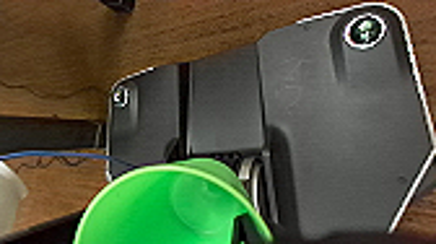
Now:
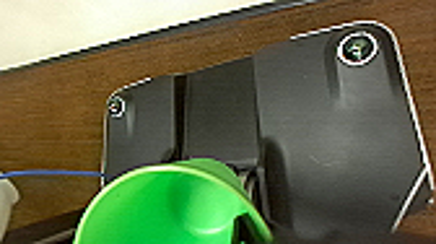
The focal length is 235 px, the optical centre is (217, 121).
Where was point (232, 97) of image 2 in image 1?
[236, 84]
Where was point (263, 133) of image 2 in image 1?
[268, 120]
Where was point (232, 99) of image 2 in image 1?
[236, 87]
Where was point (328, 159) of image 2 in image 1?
[334, 144]
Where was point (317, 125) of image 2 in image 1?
[324, 110]
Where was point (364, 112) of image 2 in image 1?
[371, 96]
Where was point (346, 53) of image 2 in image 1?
[353, 35]
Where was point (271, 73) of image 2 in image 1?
[276, 59]
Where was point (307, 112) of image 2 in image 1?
[313, 97]
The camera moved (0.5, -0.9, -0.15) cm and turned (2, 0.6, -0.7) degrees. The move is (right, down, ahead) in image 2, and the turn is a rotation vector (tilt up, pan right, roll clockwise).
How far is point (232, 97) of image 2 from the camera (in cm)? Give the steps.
Same point in image 1: (236, 84)
Lens distortion: small
With the camera's turn undone = (236, 84) rotated by (-2, -0.6, 0.7) degrees = (234, 93)
Shift in y = 93 - 97 = -4 px, too small to triangulate
Depth by eye: about 51.5 cm
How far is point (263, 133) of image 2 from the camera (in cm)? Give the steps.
Same point in image 1: (268, 120)
Lens distortion: small
With the camera's turn undone = (268, 120) rotated by (-2, -0.6, 0.7) degrees = (265, 129)
Shift in y = 129 - 133 = -4 px, too small to triangulate
Depth by eye: about 42.0 cm
